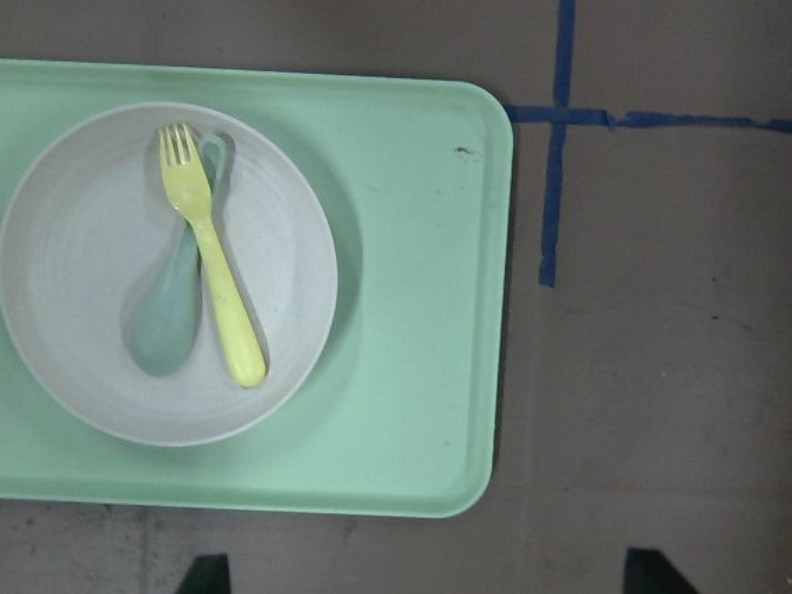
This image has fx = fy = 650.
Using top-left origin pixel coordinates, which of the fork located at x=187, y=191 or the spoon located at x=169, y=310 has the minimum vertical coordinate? The fork
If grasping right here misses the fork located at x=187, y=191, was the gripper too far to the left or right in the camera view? Right
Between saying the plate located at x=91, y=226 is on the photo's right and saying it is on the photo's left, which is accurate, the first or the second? The second
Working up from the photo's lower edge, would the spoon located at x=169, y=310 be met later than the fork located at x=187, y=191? No
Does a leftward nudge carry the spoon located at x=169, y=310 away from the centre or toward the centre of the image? Away from the centre
